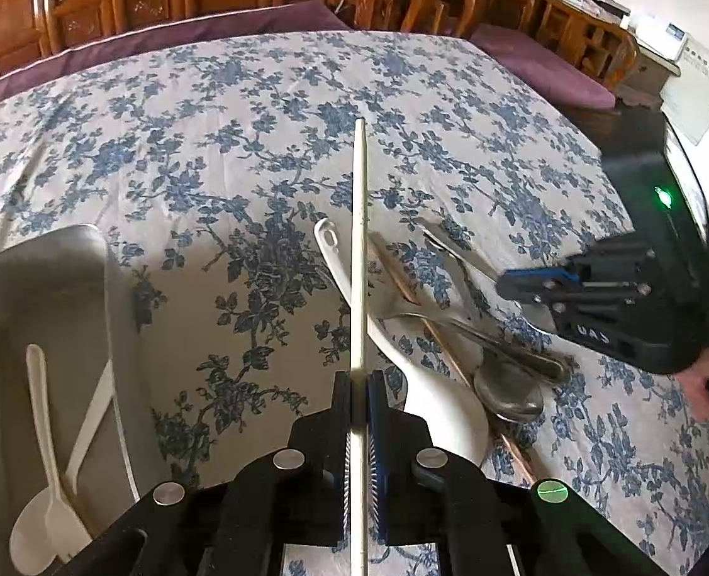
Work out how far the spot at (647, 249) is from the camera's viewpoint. 0.186m or so.
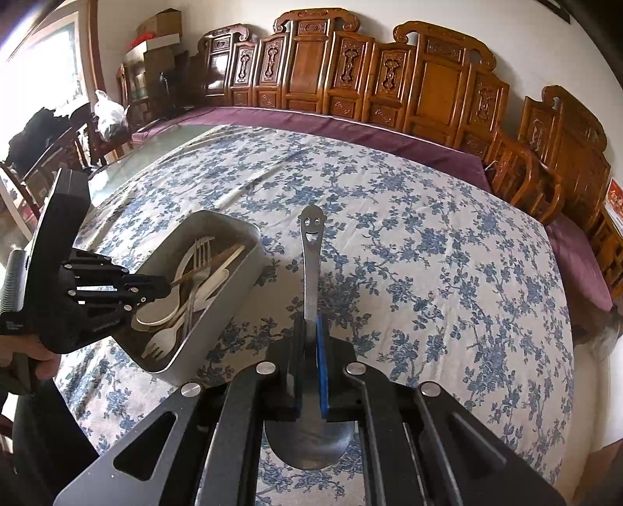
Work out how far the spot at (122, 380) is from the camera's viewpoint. 0.197m or so.
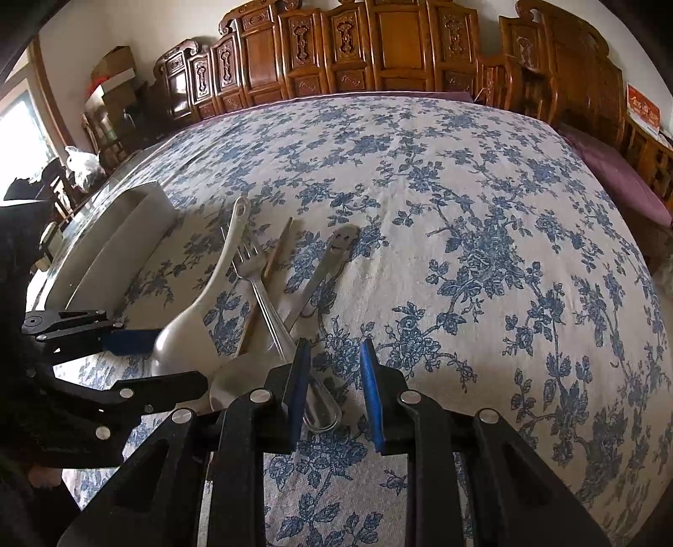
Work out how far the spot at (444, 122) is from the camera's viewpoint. 0.324m or so.
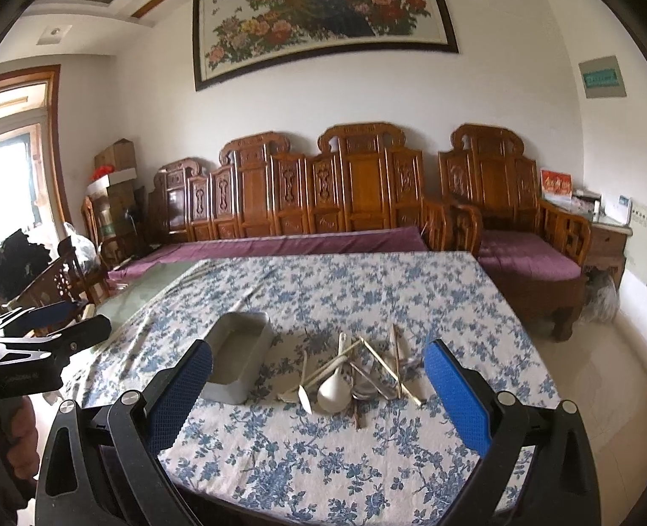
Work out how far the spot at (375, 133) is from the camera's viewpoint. 1.378m or so.
